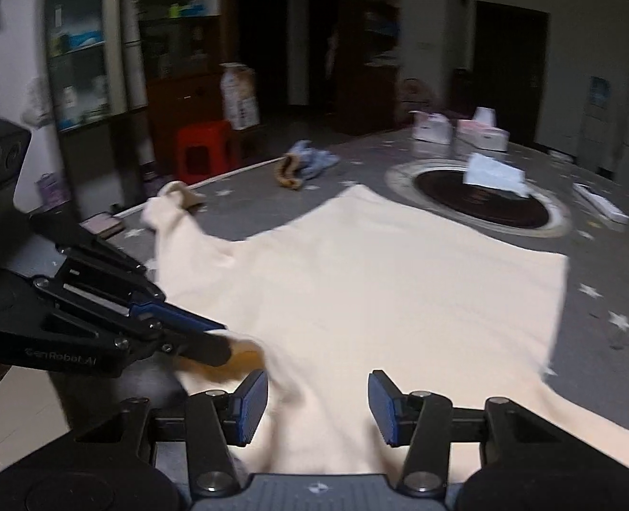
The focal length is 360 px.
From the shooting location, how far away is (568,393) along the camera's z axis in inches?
7.68

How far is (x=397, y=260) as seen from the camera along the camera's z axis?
0.331 metres

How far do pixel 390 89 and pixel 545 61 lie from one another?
2212 millimetres

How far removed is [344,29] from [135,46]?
103.23 inches

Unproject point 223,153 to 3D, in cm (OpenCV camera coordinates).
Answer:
(-53.9, -61.4, 200.4)

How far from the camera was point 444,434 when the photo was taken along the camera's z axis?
0.069 metres

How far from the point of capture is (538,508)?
0.122 feet

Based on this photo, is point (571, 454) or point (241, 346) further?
point (241, 346)

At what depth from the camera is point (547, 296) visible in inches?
10.87

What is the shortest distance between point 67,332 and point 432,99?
175.38 inches

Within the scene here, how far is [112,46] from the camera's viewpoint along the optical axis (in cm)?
130.5

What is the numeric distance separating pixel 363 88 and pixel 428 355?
13.161ft

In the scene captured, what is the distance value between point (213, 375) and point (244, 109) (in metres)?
2.332

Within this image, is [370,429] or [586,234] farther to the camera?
[586,234]

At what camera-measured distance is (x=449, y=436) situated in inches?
2.70

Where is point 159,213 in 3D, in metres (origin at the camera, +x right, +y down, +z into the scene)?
(-0.179, -0.052, 0.381)

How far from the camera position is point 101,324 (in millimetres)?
141

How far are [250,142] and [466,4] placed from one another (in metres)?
3.796

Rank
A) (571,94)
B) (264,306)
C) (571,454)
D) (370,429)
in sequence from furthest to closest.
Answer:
(571,94) → (264,306) → (370,429) → (571,454)

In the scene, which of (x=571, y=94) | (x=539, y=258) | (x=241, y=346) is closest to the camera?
(x=241, y=346)

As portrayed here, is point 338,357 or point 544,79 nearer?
point 338,357

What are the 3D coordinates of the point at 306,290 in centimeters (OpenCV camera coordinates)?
(-0.6, 2.8, 28.7)

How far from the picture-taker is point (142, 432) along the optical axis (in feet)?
0.223
